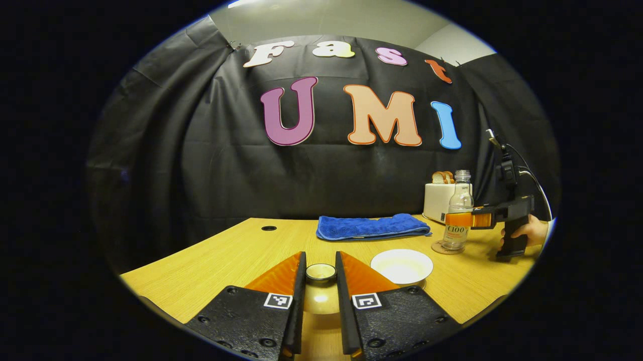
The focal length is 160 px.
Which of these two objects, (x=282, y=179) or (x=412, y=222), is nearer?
(x=412, y=222)

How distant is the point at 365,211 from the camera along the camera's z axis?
61.6cm

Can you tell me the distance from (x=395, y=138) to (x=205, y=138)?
793mm

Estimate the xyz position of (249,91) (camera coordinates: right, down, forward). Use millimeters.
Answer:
(-328, -491, 584)

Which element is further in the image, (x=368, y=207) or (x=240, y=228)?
(x=368, y=207)

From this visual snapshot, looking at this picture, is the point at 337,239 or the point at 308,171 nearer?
the point at 337,239

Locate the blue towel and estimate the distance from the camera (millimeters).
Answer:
(371,226), 409 millimeters

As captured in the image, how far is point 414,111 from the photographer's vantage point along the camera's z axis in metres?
0.584

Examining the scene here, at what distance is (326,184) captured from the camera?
2.021ft

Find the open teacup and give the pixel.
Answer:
(402,265)

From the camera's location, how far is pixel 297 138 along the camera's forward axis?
57.4 cm

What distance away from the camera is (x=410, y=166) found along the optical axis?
1.955ft

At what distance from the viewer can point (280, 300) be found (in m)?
0.060

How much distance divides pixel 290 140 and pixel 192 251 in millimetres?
524

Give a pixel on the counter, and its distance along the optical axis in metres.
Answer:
[201,260], 0.219 metres

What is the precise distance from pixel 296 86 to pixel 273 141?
273mm

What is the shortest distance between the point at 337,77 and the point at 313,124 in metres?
0.325

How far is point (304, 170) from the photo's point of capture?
0.615 meters

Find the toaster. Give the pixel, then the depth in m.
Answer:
(436, 200), 0.485 m

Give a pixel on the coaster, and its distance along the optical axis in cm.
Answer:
(442, 249), 25.2 cm

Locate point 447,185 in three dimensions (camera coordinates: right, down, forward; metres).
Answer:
(0.429, 0.006, 0.419)

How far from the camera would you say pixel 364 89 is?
0.579 metres

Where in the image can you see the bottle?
(460, 199)
